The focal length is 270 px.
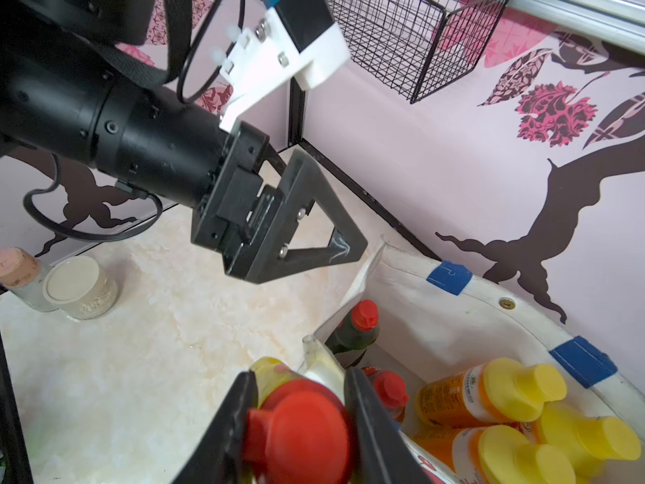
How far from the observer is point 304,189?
13.8 centimetres

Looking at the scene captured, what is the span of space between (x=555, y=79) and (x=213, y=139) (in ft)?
1.487

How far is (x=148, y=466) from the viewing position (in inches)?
14.16

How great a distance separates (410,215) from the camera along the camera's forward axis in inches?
25.92

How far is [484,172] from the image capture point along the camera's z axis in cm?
49.9

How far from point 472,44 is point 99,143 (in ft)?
1.462

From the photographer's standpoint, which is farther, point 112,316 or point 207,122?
point 112,316

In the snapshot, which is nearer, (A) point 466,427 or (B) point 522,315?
(B) point 522,315

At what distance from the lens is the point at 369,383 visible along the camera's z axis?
0.284 feet

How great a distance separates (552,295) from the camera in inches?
20.70

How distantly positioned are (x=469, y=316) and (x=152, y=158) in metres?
0.381

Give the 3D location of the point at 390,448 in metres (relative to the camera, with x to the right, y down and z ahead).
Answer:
(0.015, 0.043, 0.064)

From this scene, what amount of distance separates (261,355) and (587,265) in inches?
21.36

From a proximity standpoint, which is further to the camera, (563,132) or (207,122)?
(563,132)

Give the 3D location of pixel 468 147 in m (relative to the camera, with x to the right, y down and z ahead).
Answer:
(0.254, -0.157, 0.495)

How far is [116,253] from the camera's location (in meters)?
0.507

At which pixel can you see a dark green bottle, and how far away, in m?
(352, 338), 0.330 m

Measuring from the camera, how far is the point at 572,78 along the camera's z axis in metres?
0.363
